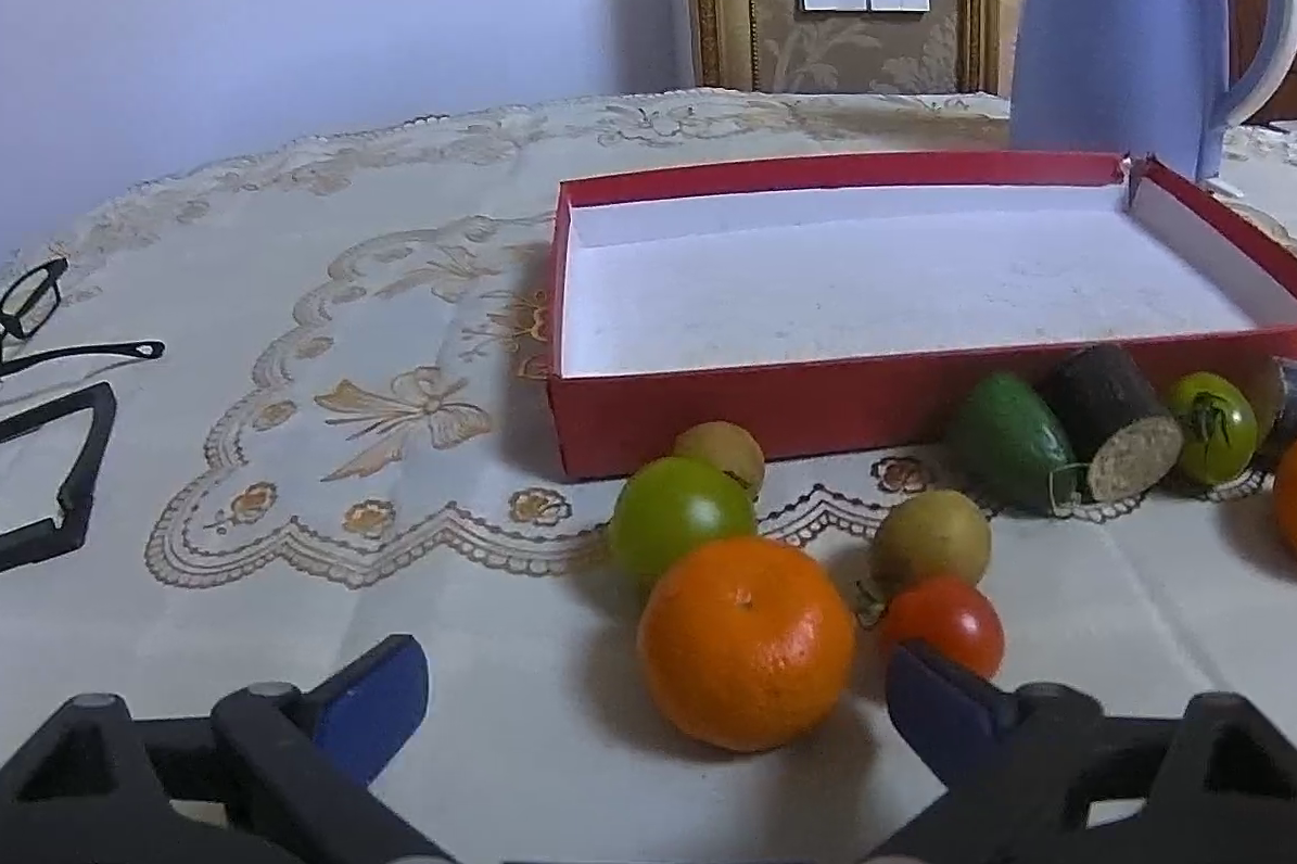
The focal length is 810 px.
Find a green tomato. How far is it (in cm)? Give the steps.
Pixel: (678, 504)
Endpoints: (609, 544), (735, 481)
Size in pixels = √((735 - 609)² + (544 - 481)²) = 141 px
Real size ≈ 3.3 cm
Depth = focal length · real size / size in pixels = 810 · 3.3 / 141 = 19.0 cm
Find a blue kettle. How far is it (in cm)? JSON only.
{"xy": [1124, 18], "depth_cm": 36.4}
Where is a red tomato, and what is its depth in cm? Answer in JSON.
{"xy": [943, 612], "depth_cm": 15.9}
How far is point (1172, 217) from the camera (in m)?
0.350
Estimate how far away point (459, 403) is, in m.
0.273
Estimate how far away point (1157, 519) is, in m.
0.203
